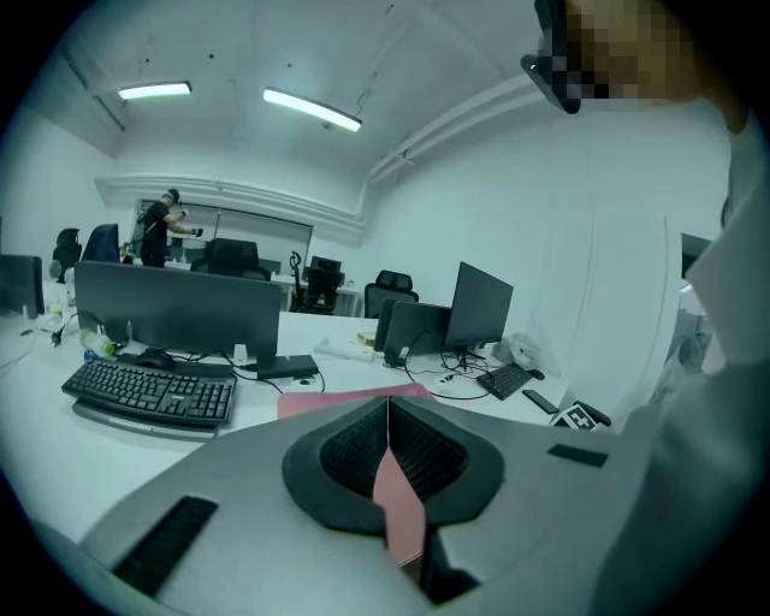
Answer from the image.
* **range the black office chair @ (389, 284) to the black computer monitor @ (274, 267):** 2.305 m
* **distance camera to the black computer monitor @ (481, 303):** 0.818 m
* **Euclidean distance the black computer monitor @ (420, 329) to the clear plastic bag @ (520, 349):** 0.685 m
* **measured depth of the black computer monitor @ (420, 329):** 0.788 m
